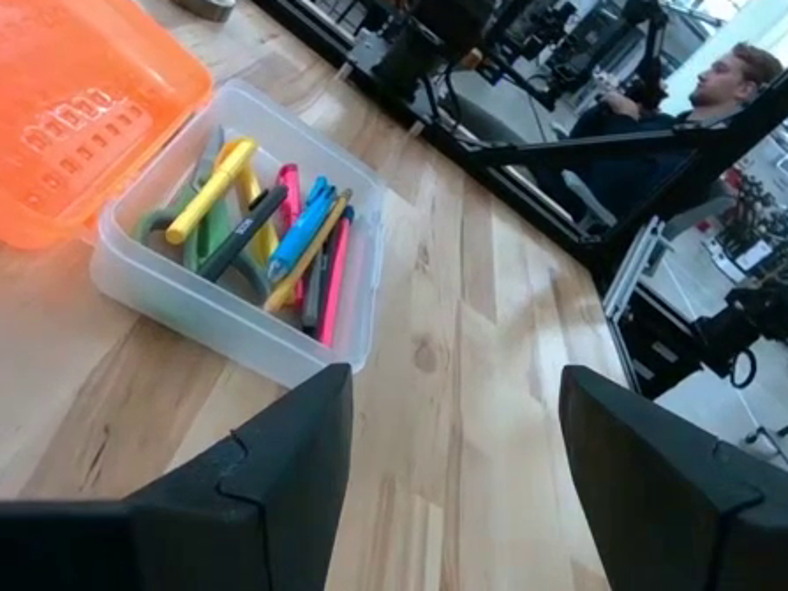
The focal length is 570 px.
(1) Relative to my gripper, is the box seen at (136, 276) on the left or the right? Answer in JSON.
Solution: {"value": "left"}
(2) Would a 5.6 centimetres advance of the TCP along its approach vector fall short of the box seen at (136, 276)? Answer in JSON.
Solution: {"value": true}
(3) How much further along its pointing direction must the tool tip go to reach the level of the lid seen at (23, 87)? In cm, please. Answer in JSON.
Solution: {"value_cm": 21.3}
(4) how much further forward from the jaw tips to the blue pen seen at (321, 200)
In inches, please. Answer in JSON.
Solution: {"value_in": 11.3}
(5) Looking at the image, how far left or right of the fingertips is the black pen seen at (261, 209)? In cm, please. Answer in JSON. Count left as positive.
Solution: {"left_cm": 9.9}
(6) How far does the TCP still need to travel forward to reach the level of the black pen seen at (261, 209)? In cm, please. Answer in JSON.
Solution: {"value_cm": 23.3}
